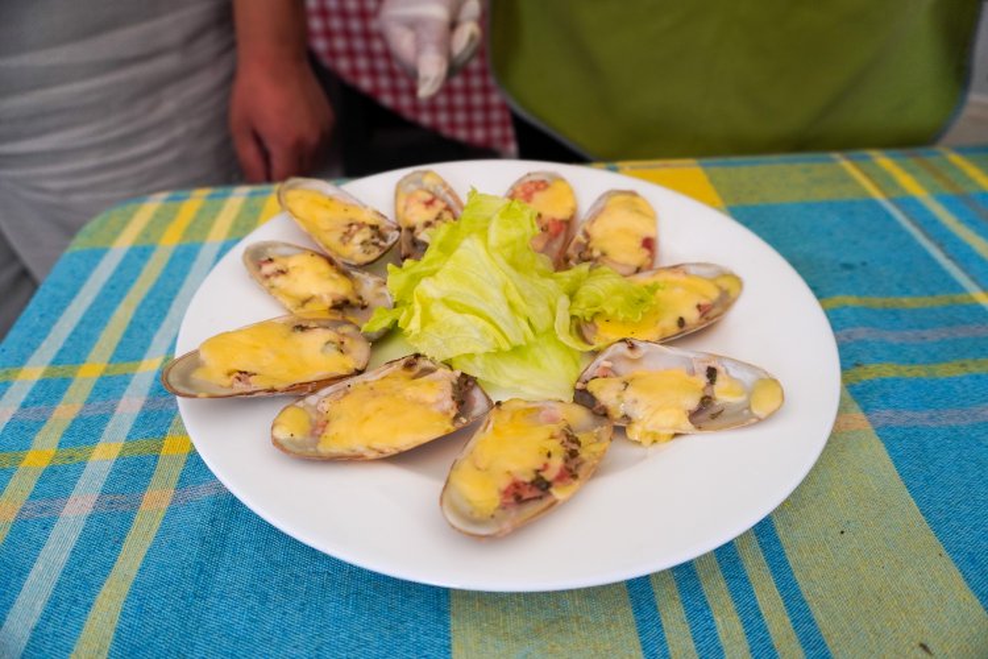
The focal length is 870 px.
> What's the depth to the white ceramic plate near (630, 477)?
35.1cm
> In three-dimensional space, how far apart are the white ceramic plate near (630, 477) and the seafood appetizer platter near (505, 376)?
9.5cm
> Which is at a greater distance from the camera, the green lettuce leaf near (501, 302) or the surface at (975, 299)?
The surface at (975, 299)
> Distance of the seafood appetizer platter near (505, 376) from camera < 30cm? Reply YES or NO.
NO
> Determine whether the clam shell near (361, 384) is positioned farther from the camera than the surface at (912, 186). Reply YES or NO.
NO
